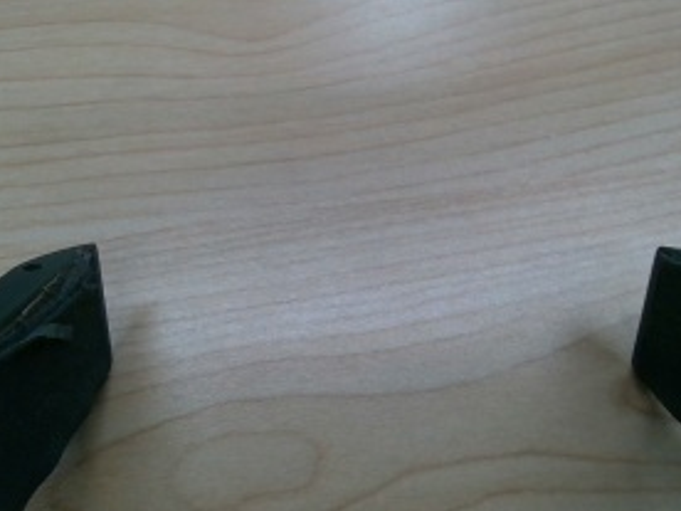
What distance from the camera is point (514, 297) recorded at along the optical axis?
104 mm

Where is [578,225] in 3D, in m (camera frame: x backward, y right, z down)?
(-0.111, 0.048, -0.006)

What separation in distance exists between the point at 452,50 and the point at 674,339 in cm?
8.1

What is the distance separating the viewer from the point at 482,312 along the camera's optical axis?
0.10 m

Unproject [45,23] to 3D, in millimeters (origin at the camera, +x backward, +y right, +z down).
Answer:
(-129, -73, -58)

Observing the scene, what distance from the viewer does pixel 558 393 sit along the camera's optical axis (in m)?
0.10

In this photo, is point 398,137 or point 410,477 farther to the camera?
point 398,137

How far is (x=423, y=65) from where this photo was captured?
0.414 feet

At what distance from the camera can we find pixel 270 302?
10.2cm

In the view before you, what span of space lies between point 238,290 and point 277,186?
0.079ft

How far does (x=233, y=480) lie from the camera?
3.53 inches

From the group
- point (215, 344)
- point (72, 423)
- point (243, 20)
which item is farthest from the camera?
point (243, 20)

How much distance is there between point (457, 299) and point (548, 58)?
66 mm

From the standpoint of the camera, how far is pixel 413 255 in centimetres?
10.7

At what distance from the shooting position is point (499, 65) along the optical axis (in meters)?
0.13

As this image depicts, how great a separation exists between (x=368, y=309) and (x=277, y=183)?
3.3cm

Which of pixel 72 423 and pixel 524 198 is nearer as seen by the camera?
pixel 72 423

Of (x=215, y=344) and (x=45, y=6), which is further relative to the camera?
(x=45, y=6)

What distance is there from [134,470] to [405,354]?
5.1 centimetres

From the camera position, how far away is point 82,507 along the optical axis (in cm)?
8.7

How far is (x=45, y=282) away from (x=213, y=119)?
6.0 centimetres

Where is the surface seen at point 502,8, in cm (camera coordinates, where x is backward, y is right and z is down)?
(-13.4, 4.0, -6.1)

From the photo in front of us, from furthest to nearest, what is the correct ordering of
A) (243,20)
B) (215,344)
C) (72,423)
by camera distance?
(243,20) → (215,344) → (72,423)
